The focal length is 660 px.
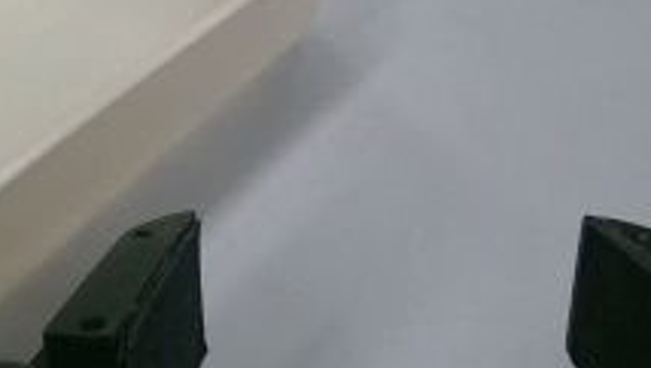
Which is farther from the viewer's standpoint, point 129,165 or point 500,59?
point 500,59

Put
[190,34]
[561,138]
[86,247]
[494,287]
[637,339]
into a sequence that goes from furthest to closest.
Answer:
[561,138] → [494,287] → [86,247] → [190,34] → [637,339]

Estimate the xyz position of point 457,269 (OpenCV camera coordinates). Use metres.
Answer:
(0.038, 0.025, 0.189)

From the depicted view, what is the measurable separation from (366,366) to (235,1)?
9.4 centimetres

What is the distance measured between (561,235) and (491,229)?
2.4 cm

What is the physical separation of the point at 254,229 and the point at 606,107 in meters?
0.141

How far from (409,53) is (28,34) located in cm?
12.1

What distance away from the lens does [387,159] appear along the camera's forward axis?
205 mm

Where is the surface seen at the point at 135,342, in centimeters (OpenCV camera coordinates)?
(-2.1, 1.8, 7.2)

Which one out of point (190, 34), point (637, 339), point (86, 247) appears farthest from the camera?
point (86, 247)

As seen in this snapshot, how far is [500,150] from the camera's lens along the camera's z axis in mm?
218

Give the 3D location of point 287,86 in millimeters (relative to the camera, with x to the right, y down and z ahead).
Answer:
(-12, -30, 212)

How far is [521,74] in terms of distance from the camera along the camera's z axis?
0.792ft

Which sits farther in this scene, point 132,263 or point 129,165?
point 129,165

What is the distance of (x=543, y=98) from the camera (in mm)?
236

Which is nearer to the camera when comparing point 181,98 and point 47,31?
point 181,98

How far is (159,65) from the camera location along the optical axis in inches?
5.42

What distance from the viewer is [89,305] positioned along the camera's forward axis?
0.077m

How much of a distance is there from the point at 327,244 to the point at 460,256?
0.131 feet

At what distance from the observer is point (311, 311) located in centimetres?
17.1

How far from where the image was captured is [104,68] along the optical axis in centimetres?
19.9

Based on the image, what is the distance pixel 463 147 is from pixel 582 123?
0.165ft

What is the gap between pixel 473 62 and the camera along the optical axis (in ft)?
0.783
